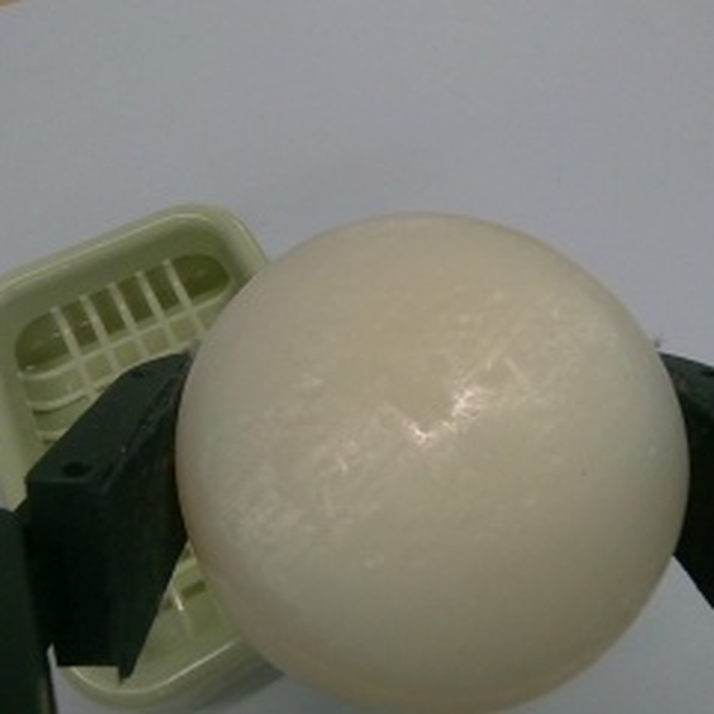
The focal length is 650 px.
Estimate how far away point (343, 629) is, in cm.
6.0
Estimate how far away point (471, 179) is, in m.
0.240
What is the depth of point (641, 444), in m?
0.067
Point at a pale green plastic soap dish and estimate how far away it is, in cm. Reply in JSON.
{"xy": [114, 304], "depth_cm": 19.2}
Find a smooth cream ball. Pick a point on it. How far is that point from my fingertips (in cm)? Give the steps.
Where the fingertips would meet: pixel (403, 400), depth ≈ 11.4 cm
Smooth cream ball: pixel (432, 468), depth ≈ 6.3 cm
Ahead = object depth - fingertip depth = 6.3 - 11.4 = -5.1 cm
Right of the fingertips ≈ -0.1 cm
Down from the fingertips ≈ 0.3 cm
Distance = sqrt(ahead^2 + right^2 + down^2) = sqrt((-5.1)^2 + (-0.1)^2 + 0.3^2) = 5.1 cm
